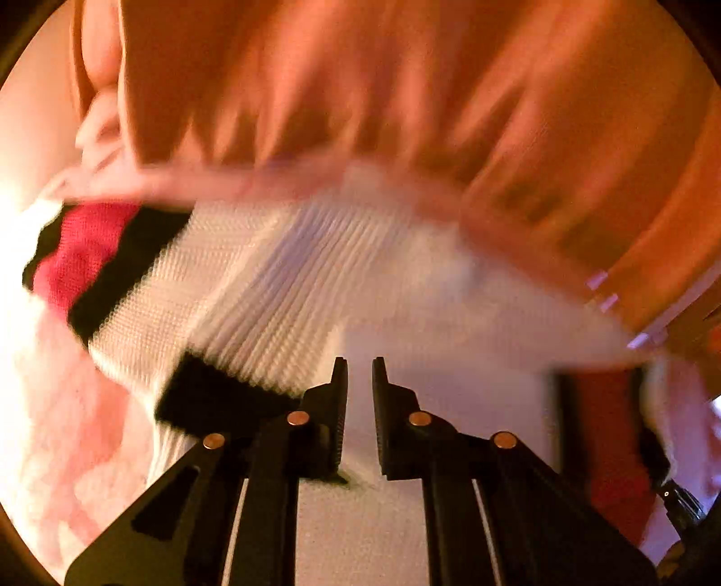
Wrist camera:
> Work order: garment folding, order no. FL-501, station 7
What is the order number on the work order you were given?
FL-501
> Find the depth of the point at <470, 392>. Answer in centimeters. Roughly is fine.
The point at <470, 392> sits 16 cm from the camera.
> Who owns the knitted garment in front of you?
The photo can't show that.
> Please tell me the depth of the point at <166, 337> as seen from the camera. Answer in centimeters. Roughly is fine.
Seen from the camera, the point at <166, 337> lies at a depth of 14 cm.
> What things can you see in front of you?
A striped cream knit garment, orange cloth, pink patterned fabric and black gripper jaws.
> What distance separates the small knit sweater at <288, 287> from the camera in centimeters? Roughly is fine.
Measured from the camera, the small knit sweater at <288, 287> is 18 cm away.
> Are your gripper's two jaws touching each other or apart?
They are apart, with a gap between their tips.
